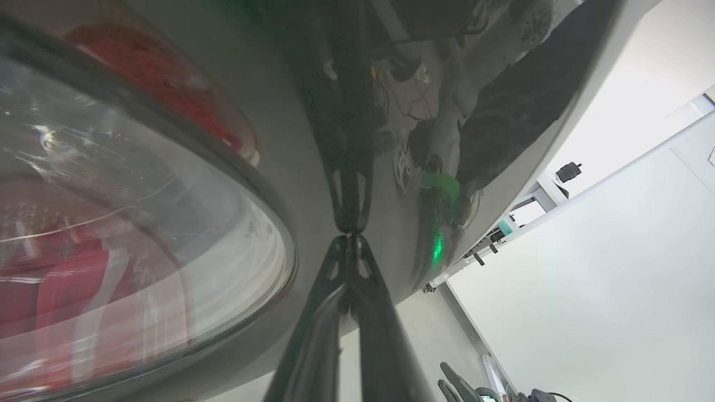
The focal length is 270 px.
How far does the spot at pixel (632,187) lie from the point of view of this shot? Tell me briefly.
110.2 centimeters or so.
